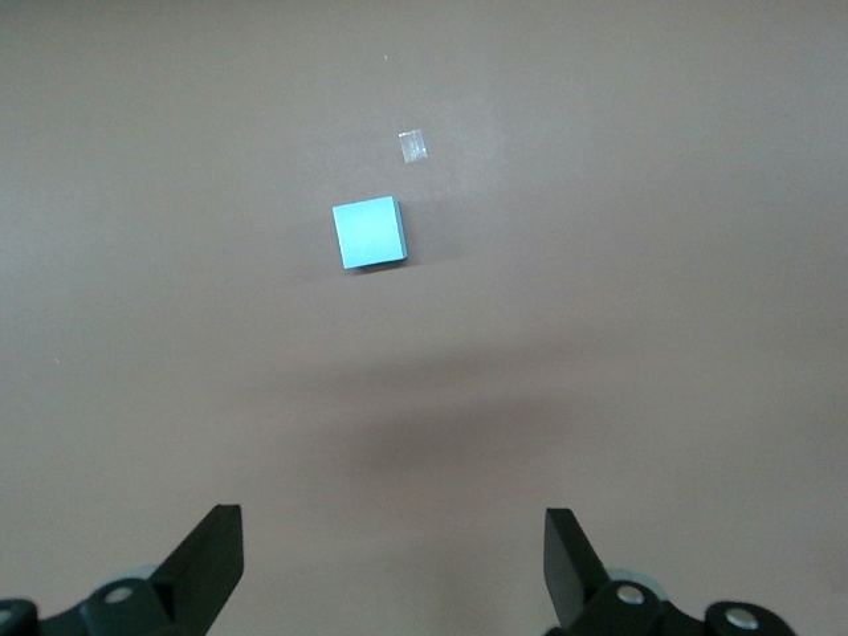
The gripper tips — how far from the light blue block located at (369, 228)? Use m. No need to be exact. 0.39 metres
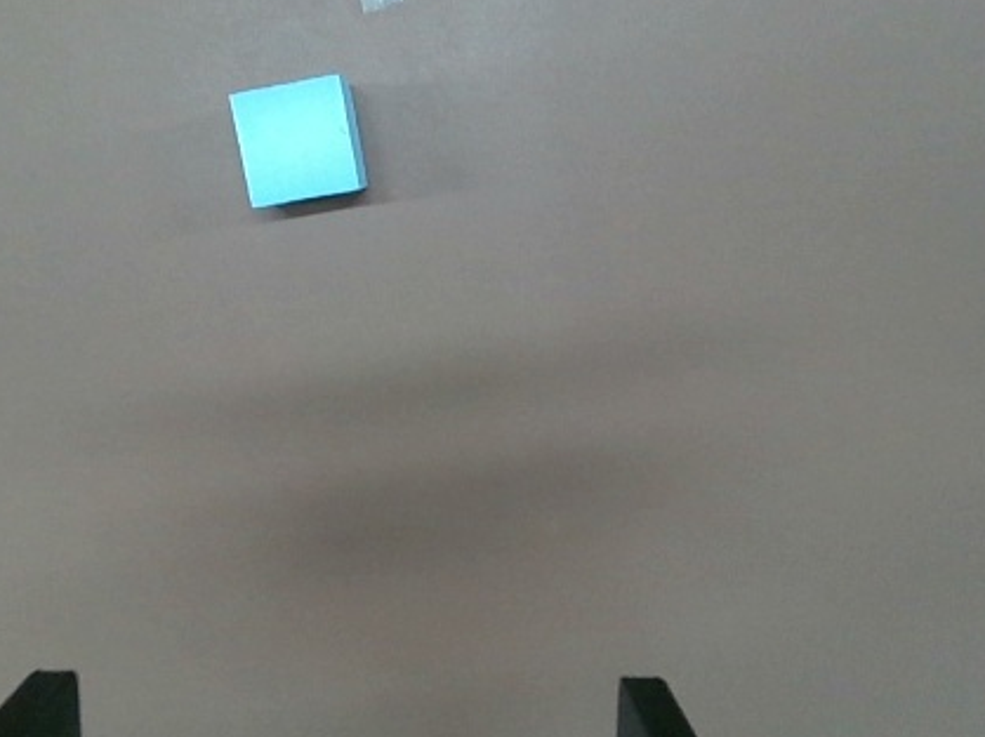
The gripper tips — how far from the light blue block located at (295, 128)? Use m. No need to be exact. 0.38 metres
